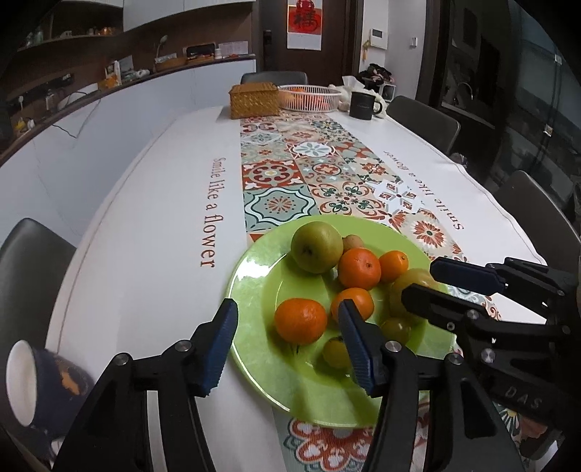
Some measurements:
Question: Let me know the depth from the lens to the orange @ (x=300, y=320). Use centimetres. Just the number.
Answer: 15.3

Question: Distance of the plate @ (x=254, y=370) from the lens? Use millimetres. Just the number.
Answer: 143

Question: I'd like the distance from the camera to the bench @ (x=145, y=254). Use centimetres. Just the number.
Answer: 24.0

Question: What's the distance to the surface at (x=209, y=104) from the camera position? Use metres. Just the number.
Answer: 1.380

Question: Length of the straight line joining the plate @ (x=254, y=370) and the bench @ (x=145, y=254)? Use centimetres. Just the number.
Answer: 19.9

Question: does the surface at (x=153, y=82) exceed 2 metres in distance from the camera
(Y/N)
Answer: N

